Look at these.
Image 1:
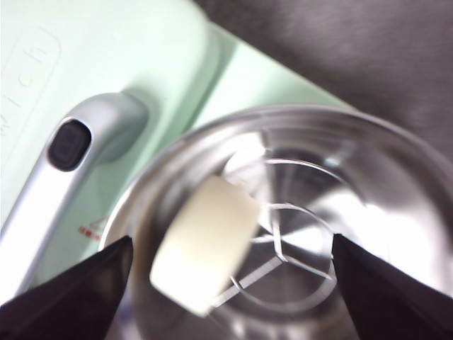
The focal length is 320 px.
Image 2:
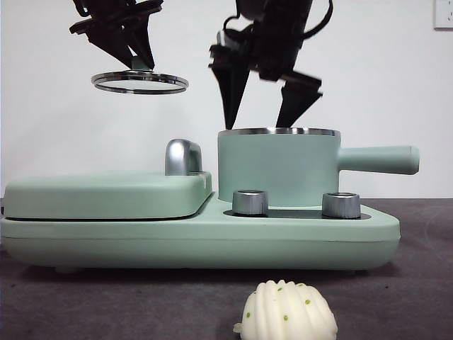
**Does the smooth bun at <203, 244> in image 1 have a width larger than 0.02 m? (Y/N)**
Y

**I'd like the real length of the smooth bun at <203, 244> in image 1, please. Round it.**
0.06 m

